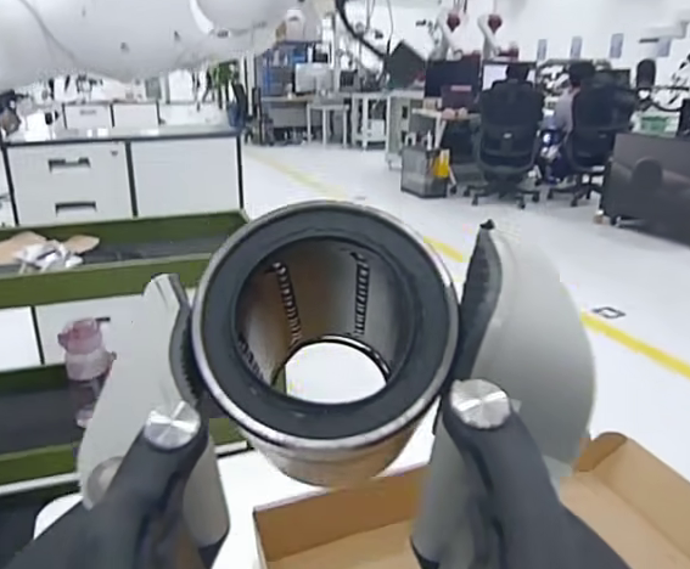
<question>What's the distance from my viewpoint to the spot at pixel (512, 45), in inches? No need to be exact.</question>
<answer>Roughly 228 in from the viewpoint.</answer>
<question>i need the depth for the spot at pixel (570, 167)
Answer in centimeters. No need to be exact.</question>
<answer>451 cm, roughly.</answer>
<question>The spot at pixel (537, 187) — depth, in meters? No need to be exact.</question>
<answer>Roughly 4.65 m.</answer>
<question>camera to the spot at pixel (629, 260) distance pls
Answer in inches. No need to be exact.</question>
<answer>Close to 124 in.</answer>
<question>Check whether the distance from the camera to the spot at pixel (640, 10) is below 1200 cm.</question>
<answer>Yes</answer>
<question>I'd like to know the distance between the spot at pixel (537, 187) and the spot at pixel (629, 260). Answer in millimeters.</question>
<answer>I get 1631 mm.</answer>
